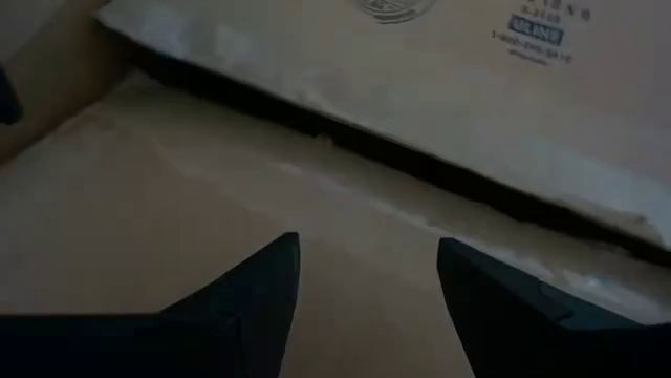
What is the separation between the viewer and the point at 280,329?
0.084 m

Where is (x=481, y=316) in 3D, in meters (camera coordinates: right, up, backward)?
(0.034, -0.030, -0.080)

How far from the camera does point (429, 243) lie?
17.5 centimetres

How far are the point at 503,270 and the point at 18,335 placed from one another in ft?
0.278

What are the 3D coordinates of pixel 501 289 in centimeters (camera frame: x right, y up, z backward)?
(3.5, -2.1, -7.2)

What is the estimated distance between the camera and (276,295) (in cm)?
7.8

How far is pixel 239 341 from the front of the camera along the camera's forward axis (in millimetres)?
58

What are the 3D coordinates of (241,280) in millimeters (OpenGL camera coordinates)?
(-21, -19, -71)

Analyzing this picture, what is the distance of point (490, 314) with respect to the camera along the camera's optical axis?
0.251 ft

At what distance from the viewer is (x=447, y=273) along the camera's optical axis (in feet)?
0.320

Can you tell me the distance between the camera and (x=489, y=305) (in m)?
0.077

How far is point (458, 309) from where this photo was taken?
9.1 cm

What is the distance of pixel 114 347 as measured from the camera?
35mm
